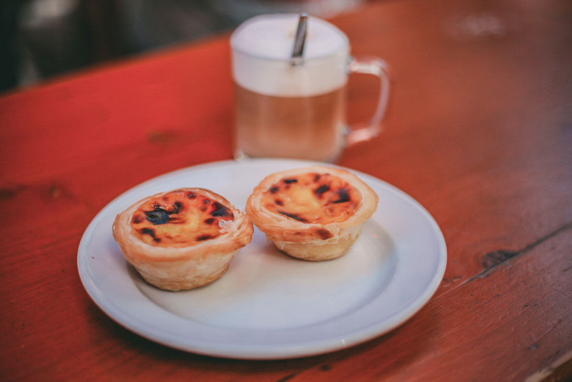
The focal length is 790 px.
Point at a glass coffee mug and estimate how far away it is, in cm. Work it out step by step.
Pixel: (297, 90)
Opposite edges: (237, 28), (348, 143)
Size in the image = √((348 − 237)² + (143 − 28)²) = 160 px
True size ≈ 11.3 cm
Distance from the camera = focal length × true size / size in the image = 790 × 11.3 / 160 = 55.8 cm
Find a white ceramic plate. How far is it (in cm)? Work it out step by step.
Pixel: (272, 276)
Opposite edges: (83, 282), (444, 270)
Size in the image = √((444 − 83)² + (282 − 270)²) = 361 px
True size ≈ 20.2 cm
Distance from the camera = focal length × true size / size in the image = 790 × 20.2 / 361 = 44.2 cm
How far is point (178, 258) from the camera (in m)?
0.419
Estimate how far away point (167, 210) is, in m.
0.458
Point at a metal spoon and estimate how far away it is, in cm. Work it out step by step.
Pixel: (300, 39)
Opposite edges: (295, 64), (304, 13)
Size in the image = √((304 − 295)² + (64 − 13)²) = 52 px
True size ≈ 3.5 cm
Distance from the camera = focal length × true size / size in the image = 790 × 3.5 / 52 = 53.2 cm
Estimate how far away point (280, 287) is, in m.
0.450
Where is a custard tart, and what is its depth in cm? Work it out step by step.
Pixel: (182, 236)
Opposite edges: (117, 241), (251, 232)
Size in the image = √((251 − 117)² + (241 − 232)²) = 134 px
True size ≈ 7.6 cm
Distance from the camera = focal length × true size / size in the image = 790 × 7.6 / 134 = 44.8 cm
